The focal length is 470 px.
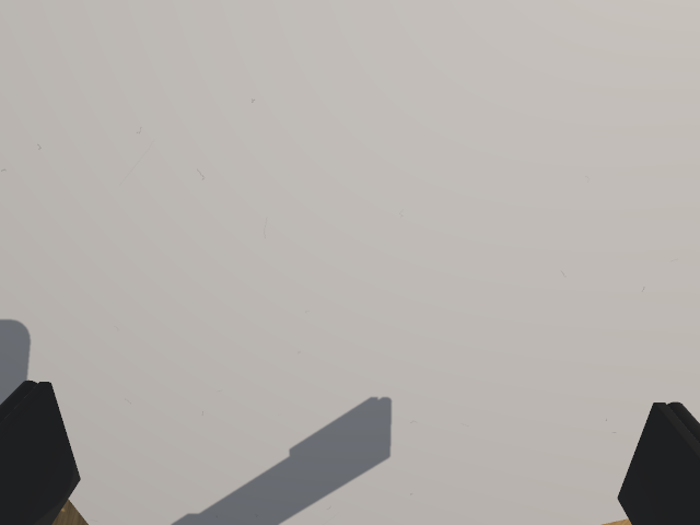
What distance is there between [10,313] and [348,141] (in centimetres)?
10.2

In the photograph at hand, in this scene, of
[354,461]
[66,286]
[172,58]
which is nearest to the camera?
[172,58]

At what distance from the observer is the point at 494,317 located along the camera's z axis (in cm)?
12.7

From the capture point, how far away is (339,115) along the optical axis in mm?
107

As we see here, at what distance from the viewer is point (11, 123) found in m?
0.11

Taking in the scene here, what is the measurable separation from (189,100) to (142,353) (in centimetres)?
7.1

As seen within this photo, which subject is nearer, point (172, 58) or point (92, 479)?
point (172, 58)

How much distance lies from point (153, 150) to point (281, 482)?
0.352 ft

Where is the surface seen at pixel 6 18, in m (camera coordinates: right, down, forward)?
(-0.073, -0.052, 0.100)

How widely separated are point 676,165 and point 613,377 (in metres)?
0.06

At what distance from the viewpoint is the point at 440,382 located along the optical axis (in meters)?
0.14

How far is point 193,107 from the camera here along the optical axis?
107mm

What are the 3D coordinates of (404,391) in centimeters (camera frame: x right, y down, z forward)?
(1.6, 3.7, 13.7)

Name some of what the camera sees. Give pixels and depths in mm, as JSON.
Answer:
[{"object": "box", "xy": [351, 252], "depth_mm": 120}]

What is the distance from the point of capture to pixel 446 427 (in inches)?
5.57

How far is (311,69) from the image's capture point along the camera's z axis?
0.10 meters

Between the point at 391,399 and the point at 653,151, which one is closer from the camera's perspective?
the point at 653,151

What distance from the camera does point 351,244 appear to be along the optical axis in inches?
4.69
